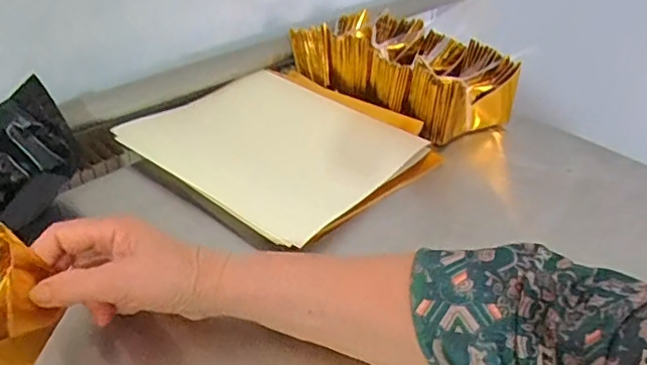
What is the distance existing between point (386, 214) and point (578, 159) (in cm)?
21.8

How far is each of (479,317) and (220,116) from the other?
0.356m

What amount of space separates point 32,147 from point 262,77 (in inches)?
10.53

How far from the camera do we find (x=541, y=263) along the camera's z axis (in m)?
0.358

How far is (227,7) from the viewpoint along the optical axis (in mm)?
700

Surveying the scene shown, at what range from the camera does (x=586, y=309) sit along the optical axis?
316 millimetres

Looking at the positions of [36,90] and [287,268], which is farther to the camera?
[36,90]

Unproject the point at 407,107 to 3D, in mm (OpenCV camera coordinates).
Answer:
(91, -82, 627)

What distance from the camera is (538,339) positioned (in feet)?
1.106

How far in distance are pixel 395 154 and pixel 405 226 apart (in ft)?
0.332

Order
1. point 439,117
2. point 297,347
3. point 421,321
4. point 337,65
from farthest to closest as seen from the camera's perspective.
1. point 337,65
2. point 439,117
3. point 297,347
4. point 421,321

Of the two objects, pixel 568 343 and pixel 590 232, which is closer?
pixel 568 343

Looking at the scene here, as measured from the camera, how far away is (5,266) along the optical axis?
0.359 m

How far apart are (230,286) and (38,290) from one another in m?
0.119

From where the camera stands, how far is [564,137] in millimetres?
621

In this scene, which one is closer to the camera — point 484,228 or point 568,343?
point 568,343

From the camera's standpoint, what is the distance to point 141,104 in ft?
2.006

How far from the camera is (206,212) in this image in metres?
0.531

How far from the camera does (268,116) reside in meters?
0.610

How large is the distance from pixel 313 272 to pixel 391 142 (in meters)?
0.259

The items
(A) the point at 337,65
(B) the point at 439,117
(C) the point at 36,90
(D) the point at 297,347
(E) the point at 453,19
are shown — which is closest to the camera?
(D) the point at 297,347

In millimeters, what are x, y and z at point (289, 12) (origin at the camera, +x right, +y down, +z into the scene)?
(-45, -226, 767)

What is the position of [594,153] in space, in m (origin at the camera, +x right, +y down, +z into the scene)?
(0.279, -0.030, 0.595)
